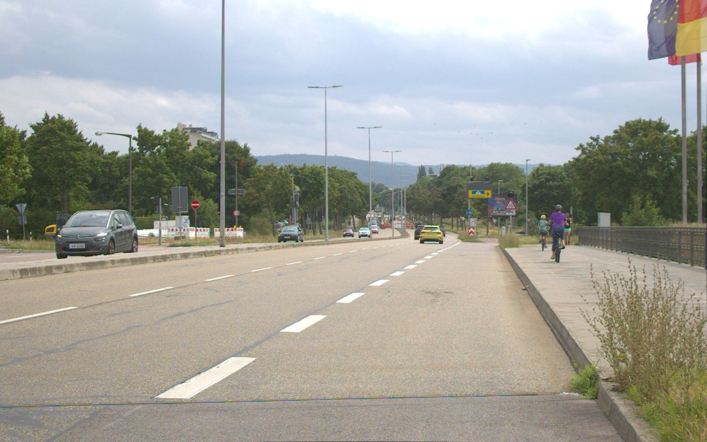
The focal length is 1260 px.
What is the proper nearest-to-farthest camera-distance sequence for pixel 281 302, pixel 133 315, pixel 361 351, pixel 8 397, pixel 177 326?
pixel 8 397 → pixel 361 351 → pixel 177 326 → pixel 133 315 → pixel 281 302

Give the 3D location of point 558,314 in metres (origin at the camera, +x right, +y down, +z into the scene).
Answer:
(3.13, 1.46, 19.05)

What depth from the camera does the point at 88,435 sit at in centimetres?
850

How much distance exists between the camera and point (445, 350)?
14126 mm

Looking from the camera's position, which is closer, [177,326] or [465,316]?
[177,326]

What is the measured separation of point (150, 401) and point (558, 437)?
128 inches

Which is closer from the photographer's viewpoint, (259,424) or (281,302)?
(259,424)

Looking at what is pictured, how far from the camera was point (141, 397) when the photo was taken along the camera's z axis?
10.1 m

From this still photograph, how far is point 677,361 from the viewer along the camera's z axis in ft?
26.9

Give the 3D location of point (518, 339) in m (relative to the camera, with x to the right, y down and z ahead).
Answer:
(2.10, 1.53, 15.82)

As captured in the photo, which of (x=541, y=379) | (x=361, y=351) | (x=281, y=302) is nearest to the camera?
(x=541, y=379)

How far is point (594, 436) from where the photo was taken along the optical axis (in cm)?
883

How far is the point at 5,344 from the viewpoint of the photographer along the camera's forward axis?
1372 centimetres

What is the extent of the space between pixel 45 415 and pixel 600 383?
15.0 feet

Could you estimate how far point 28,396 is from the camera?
9.95 meters

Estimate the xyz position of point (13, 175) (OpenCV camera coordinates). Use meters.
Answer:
(-18.28, -2.19, 68.31)

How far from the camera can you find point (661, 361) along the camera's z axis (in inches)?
311

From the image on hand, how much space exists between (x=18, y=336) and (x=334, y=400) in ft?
19.0

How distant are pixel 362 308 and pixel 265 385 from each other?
9.59m

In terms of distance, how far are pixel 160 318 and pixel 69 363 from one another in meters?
5.25

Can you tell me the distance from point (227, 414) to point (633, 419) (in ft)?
9.66

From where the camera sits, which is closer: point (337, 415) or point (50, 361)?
point (337, 415)

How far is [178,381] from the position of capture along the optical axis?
434 inches
